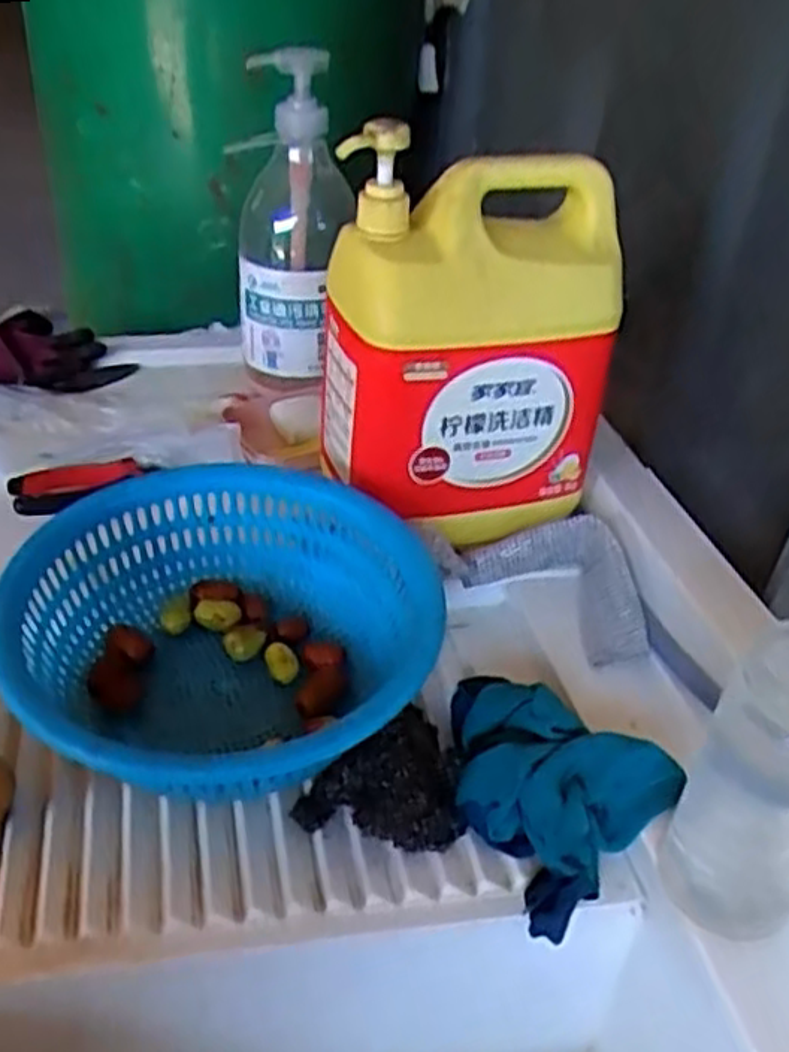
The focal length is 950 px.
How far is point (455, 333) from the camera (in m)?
0.629
